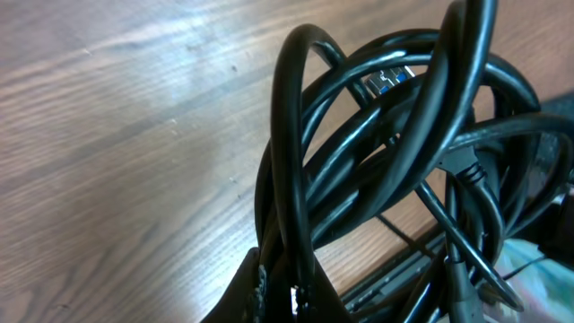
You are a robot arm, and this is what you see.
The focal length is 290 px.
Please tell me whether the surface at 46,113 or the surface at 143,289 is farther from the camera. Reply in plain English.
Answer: It would be the surface at 143,289.
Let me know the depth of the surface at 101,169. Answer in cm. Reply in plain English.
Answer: I'd estimate 26.1 centimetres.
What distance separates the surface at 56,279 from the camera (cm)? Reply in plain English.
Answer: It's roughly 26.0 centimetres from the lens.
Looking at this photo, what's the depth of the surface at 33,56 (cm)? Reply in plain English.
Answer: I'd estimate 23.2 centimetres.
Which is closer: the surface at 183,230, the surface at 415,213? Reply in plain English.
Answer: Looks like the surface at 183,230.
